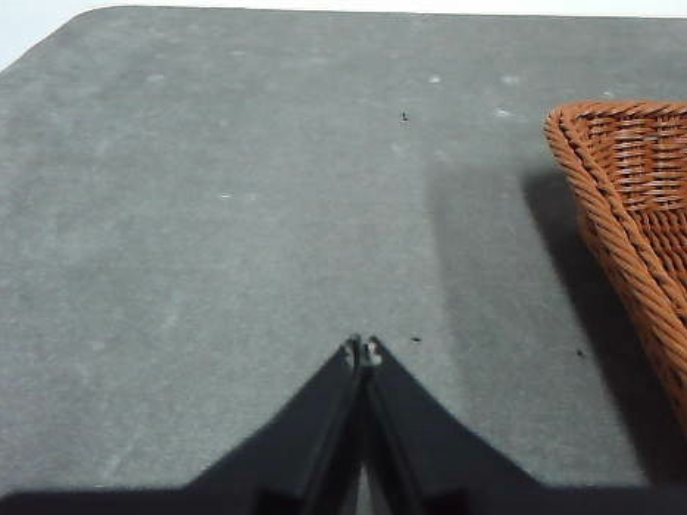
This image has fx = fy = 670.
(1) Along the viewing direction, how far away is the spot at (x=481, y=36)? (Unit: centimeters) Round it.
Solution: 65 centimetres
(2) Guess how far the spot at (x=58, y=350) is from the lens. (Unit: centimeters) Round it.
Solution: 30 centimetres
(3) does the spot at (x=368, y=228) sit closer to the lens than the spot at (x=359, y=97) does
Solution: Yes
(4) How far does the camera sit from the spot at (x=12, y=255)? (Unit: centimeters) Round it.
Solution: 35 centimetres
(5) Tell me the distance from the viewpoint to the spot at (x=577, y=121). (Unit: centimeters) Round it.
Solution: 36 centimetres
